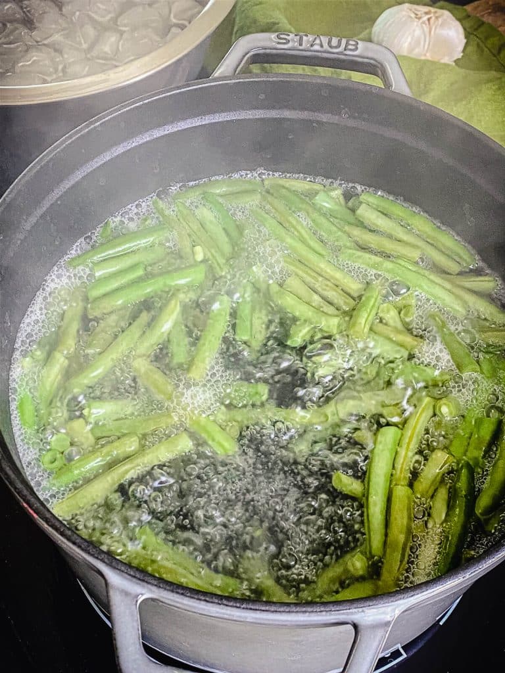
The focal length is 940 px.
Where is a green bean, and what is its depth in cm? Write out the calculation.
Pixel: (121, 475)
Edge pixels: (55, 512), (189, 438)
Size in pixels = sqrt((189 - 55)^2 + (512 - 438)^2) = 153 px
Physical size ≈ 7.4 cm
Distance = focal length * physical size / size in pixels = 940 * 7.4 / 153 = 45.5 cm
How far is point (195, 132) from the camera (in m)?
0.55
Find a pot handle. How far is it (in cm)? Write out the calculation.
Pixel: (314, 55)
Edge pixels: (231, 48), (399, 64)
Size in pixels = sqrt((399 - 231)^2 + (64 - 48)^2) = 169 px
Physical size ≈ 9.3 cm
Distance = focal length * physical size / size in pixels = 940 * 9.3 / 169 = 51.7 cm
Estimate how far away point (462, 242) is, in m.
0.57
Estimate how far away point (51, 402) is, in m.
0.49
